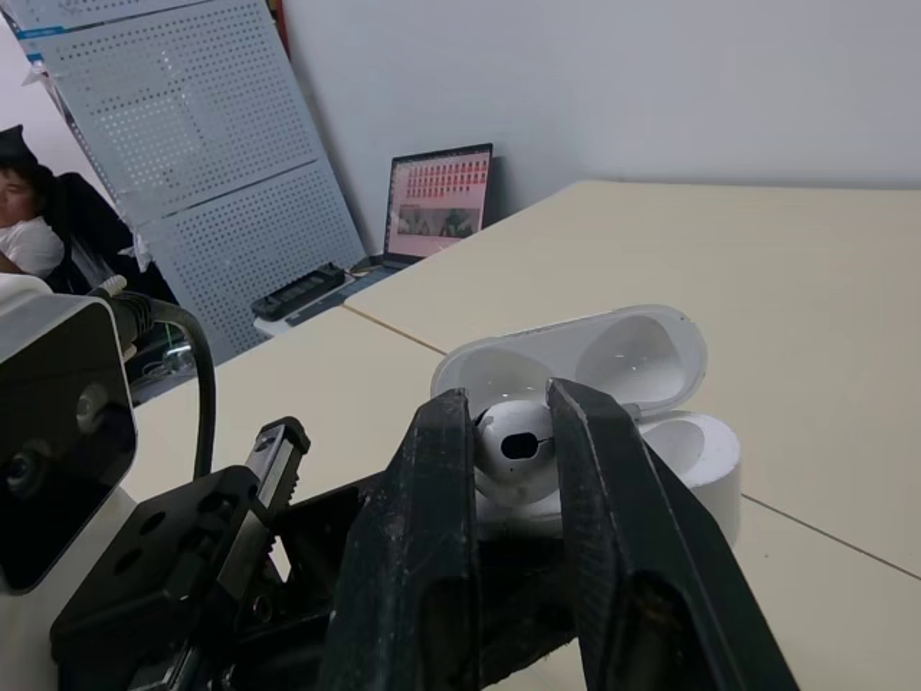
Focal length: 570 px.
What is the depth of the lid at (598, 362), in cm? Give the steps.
True size ≈ 5.3 cm
Edge pixels: (442, 362), (705, 362)
Size in the image = 705 - 442 = 263 px
Distance from the camera = focal length × true size / size in the image = 570 × 5.3 / 263 = 11.5 cm
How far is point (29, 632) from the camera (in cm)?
9.7
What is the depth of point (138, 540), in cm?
11.1
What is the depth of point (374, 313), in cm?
62.4
